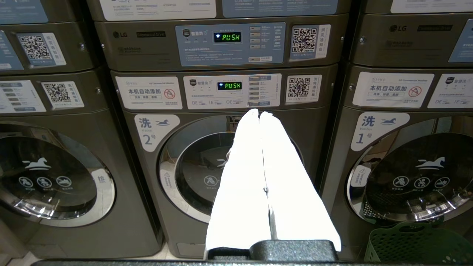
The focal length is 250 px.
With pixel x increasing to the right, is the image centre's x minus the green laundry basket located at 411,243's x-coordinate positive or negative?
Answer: negative
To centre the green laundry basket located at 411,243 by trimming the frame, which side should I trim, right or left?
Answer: left
